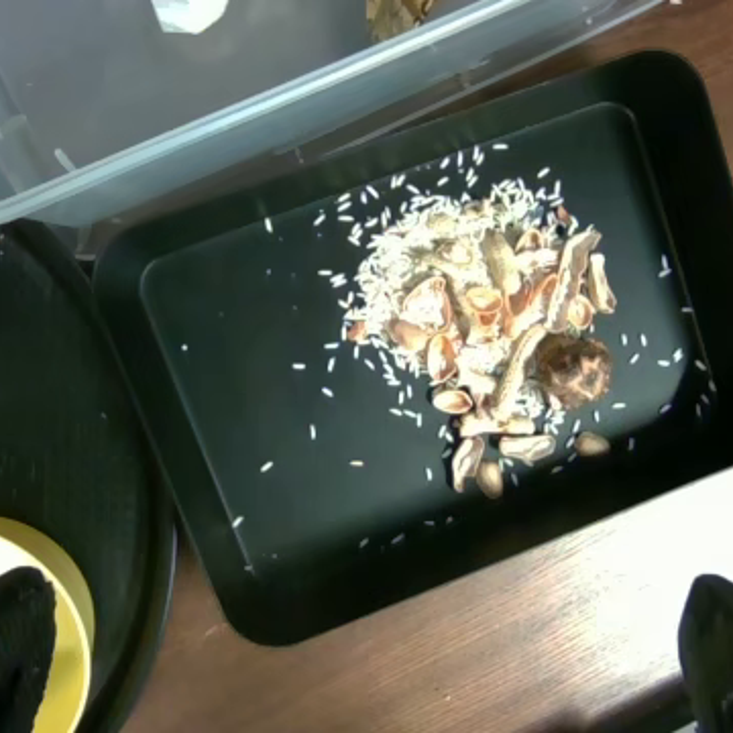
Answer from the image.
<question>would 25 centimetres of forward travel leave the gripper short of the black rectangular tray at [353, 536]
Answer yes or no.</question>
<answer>No.</answer>
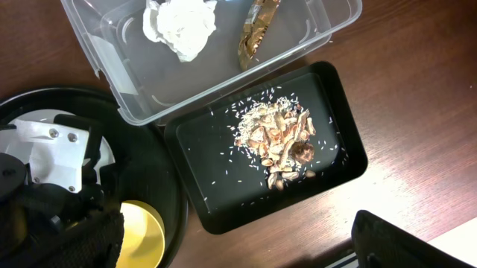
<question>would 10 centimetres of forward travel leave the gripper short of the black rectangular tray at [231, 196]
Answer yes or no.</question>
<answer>Yes.</answer>
